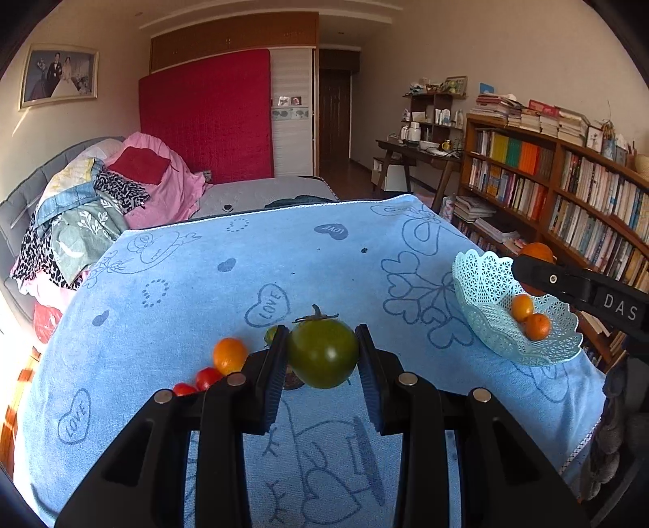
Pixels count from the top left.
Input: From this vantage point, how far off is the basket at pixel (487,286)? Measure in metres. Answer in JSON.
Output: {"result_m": 0.315}
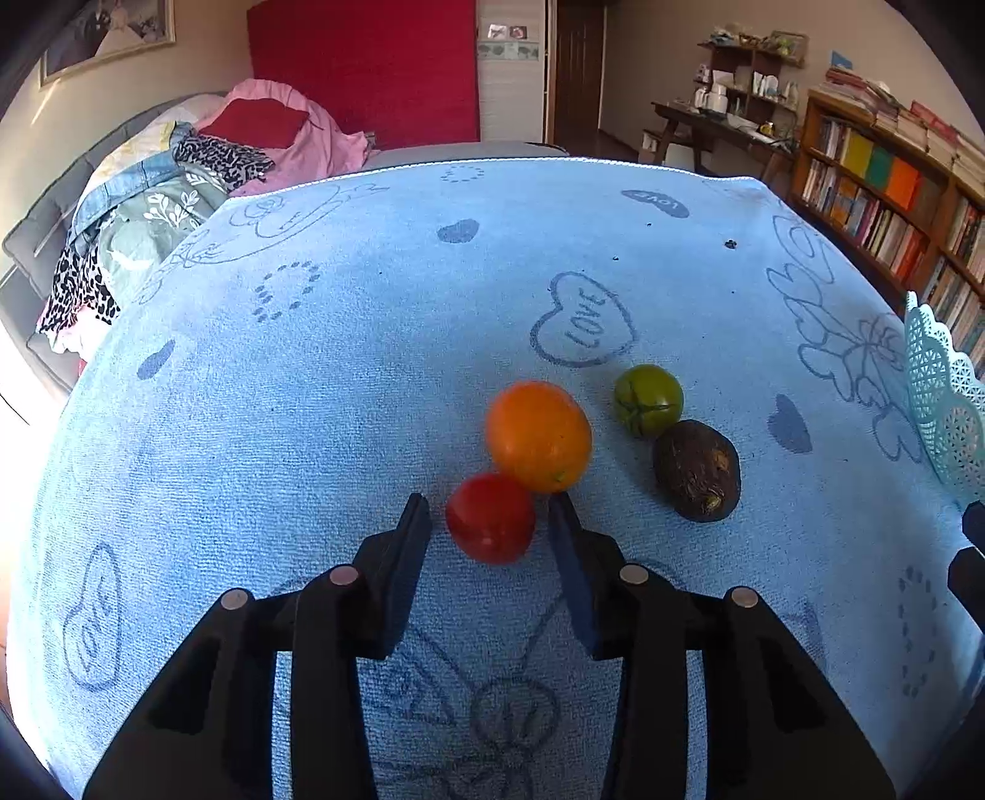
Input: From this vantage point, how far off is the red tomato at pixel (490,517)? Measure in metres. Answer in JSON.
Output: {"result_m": 0.106}
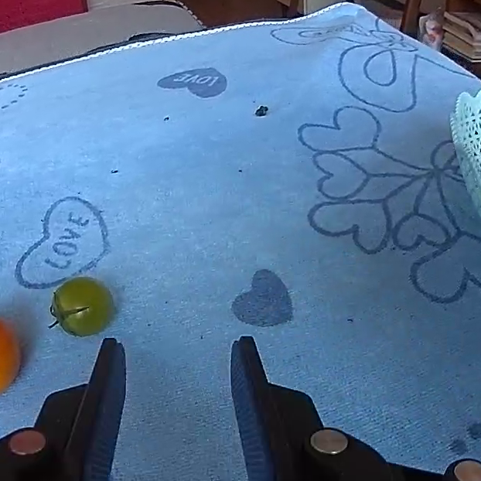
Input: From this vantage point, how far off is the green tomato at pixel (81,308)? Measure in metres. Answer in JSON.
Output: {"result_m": 0.218}
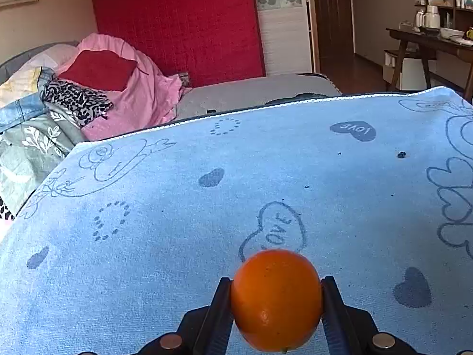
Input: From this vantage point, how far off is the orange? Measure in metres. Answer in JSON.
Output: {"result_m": 0.101}
